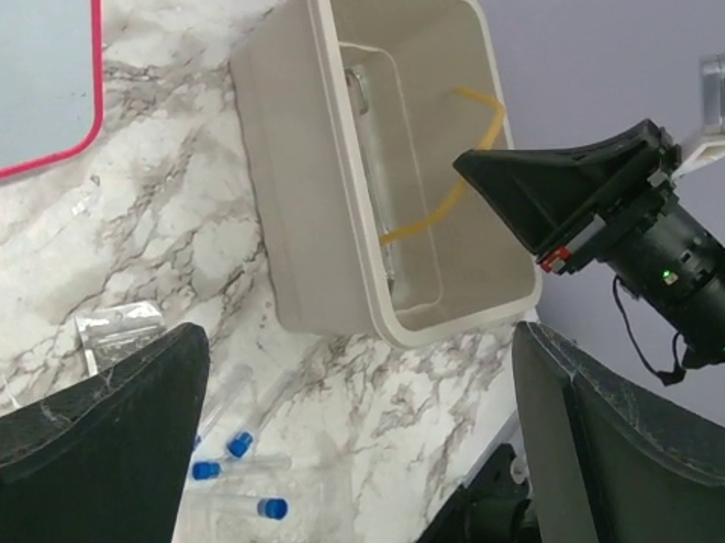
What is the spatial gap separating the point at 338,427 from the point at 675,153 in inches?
14.20

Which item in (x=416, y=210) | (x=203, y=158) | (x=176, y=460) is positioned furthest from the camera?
(x=416, y=210)

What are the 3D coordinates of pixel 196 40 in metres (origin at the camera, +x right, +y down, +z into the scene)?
(-0.137, -0.191, 0.542)

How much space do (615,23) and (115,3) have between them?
1.599 ft

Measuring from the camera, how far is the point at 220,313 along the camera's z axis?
20.43 inches

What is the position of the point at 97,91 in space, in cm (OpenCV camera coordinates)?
(-16.3, -11.2, 40.9)

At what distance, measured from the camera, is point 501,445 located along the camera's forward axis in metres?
0.74

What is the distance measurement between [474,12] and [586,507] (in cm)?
55.9

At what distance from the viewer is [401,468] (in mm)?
630

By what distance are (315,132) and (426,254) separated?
0.22m

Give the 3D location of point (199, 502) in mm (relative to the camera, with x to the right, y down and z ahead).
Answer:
(-117, 166, 480)

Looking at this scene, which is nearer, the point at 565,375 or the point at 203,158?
the point at 565,375

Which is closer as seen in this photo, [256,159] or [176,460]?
[176,460]

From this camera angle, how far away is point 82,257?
45.0 cm

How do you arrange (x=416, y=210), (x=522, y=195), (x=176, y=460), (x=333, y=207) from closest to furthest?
(x=176, y=460), (x=522, y=195), (x=333, y=207), (x=416, y=210)

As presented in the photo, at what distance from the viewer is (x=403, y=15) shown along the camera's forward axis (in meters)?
0.58

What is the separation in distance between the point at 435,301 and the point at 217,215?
23.0 centimetres

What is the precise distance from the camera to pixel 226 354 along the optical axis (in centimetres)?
51.7

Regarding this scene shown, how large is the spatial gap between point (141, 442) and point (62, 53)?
0.34 metres

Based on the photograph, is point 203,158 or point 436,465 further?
point 436,465

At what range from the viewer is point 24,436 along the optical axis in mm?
85

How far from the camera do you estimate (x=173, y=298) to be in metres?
0.49

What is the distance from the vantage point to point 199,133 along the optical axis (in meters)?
0.53
